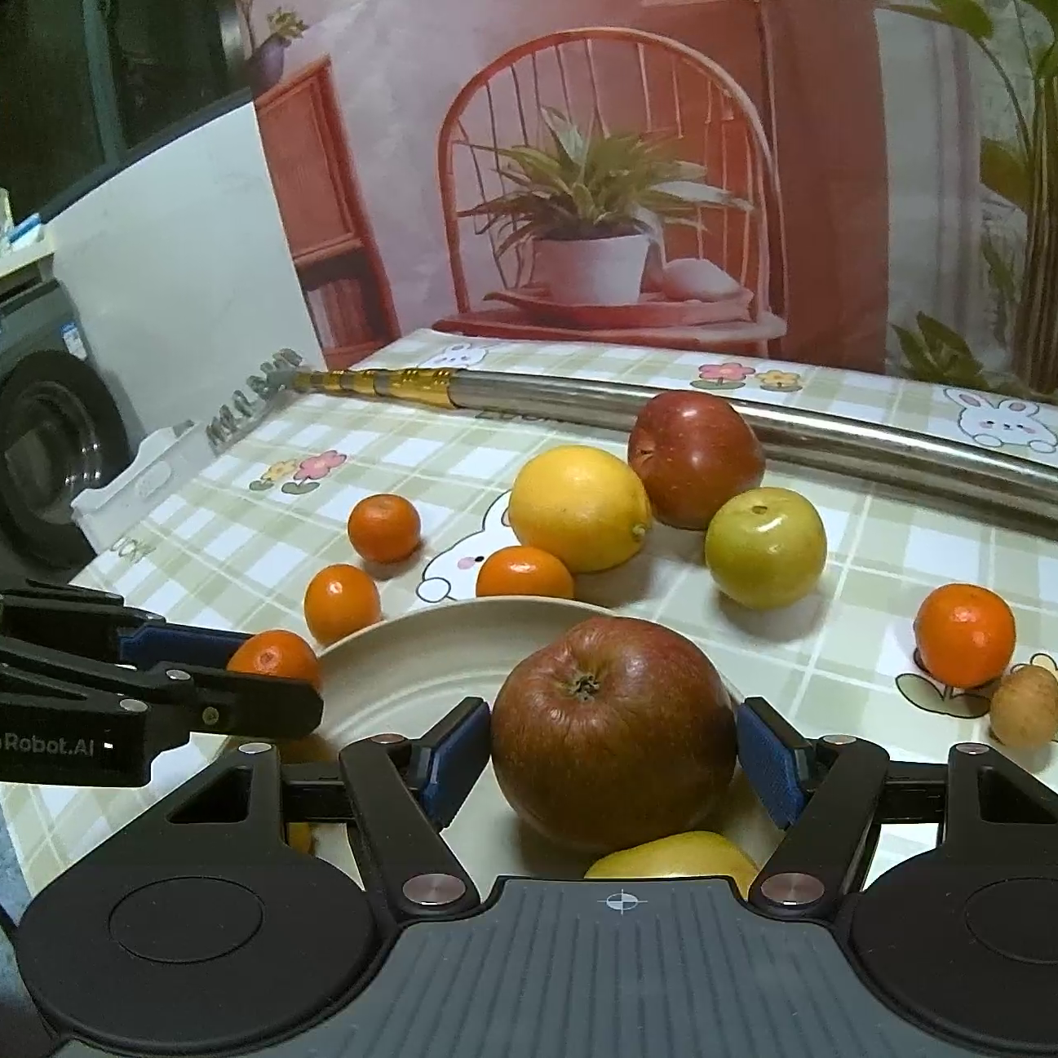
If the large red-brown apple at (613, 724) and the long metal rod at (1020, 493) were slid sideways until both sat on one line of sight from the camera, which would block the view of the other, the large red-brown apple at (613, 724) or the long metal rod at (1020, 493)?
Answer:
The large red-brown apple.
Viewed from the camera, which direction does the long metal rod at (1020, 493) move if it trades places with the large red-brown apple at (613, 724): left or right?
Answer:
Left.
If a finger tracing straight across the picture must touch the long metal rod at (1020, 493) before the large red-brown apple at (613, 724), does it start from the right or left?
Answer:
Right.
